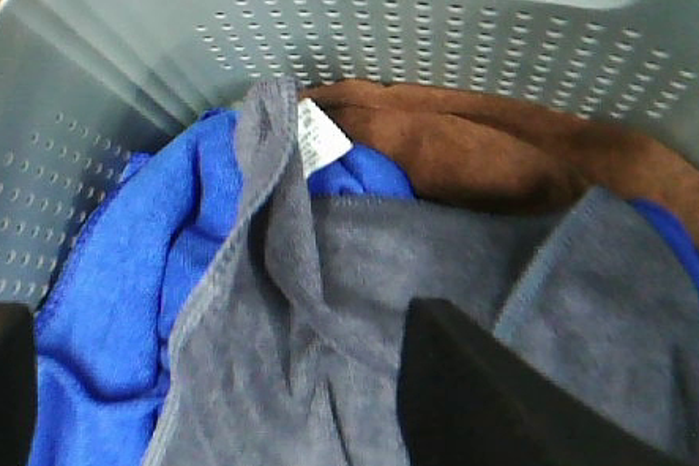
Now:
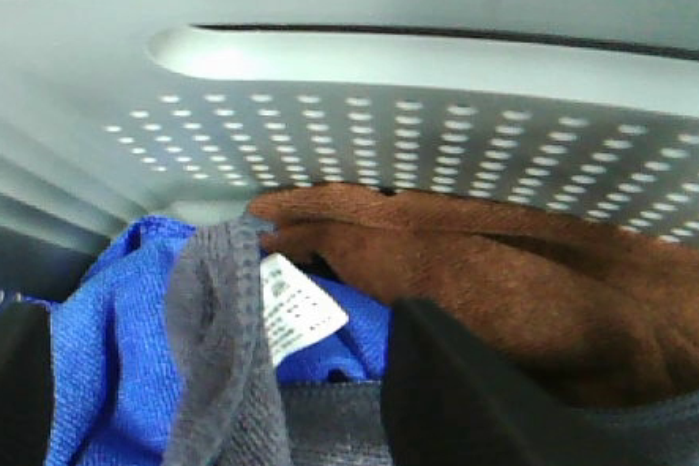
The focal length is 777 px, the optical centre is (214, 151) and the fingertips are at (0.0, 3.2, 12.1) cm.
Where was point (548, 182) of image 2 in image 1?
[491, 69]
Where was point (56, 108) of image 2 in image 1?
[169, 9]
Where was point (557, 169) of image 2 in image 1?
[493, 57]
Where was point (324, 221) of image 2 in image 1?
[342, 106]
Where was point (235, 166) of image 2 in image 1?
[281, 64]
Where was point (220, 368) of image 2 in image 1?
[271, 161]
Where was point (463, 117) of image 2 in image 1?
[425, 13]
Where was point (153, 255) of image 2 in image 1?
[224, 119]
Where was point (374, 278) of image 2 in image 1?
[375, 141]
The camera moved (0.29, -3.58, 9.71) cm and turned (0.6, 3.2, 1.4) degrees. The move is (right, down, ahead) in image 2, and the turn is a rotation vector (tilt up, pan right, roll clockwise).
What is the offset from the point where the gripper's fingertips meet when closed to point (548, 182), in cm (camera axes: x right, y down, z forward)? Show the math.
In image 1: (491, 69)
Lens distortion: small
With the camera's turn undone = (491, 69) rotated by (-0.6, -3.2, -1.4) degrees = (441, 73)
Disparity in y = 73 - 182 = -109 px
Pixels from centre = 73 - 151 = -78 px
Depth = (focal length * move down - pixels from centre * move ahead) / disparity = (777 * (-3.58) - (-78) * 9.71) / (-109) = (-2781.66 - (-757.38)) / (-109) = -2024.28 / (-109) = 18.6 cm
Right of the camera = (x - centre x) * depth / focal length = (548 - 214) * 18.6 / 777 = 8.0 cm
Down from the camera = (y - centre y) * depth / focal length = (182 - 151) * 18.6 / 777 = 0.7 cm
From the fingertips = (right, down, depth) - fingertips = (8.0, 0.7, 18.6) - (0.0, 3.2, 12.1) = (8.0, -2.5, 6.5) cm
Would closing now pinch that exact spot? no
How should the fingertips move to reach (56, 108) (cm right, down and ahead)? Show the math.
In image 1: (169, 9)
Lens distortion: small
With the camera's turn undone = (169, 9) rotated by (-0.6, -3.2, -1.4) degrees = (122, 18)
Disparity in y = 18 - 108 = -90 px
Pixels from centre = 18 - 151 = -133 px
Depth = (focal length * move down - pixels from centre * move ahead) / disparity = (777 * (-3.58) - (-133) * 9.71) / (-90) = (-2781.66 - (-1291.43)) / (-90) = -1490.23 / (-90) = 16.6 cm
Right of the camera = (x - centre x) * depth / focal length = (56 - 214) * 16.6 / 777 = -3.4 cm
Down from the camera = (y - centre y) * depth / focal length = (108 - 151) * 16.6 / 777 = -0.9 cm
From the fingertips = (right, down, depth) - fingertips = (-3.4, -0.9, 16.6) - (0.0, 3.2, 12.1) = (-3.4, -4.1, 4.5) cm
Would closing now pinch that exact spot? no
